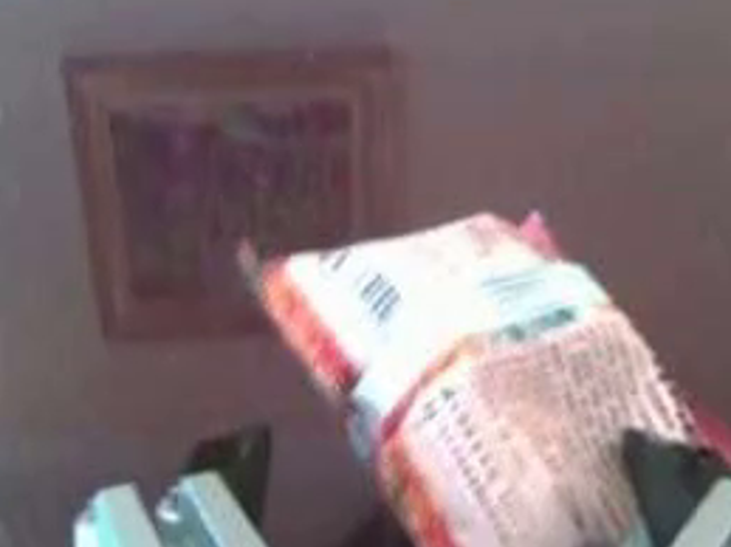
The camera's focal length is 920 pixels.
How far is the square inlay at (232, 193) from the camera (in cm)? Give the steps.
Real size ≈ 12.2 cm
Opposite edges: (84, 198), (405, 189)
Size in the image = √((405 − 84)² + (198 − 189)²) = 321 px
Distance from the camera = focal length × real size / size in the image = 920 × 12.2 / 321 = 35.0 cm
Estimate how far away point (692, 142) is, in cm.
38.4
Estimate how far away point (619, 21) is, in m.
0.456
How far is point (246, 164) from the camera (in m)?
0.365
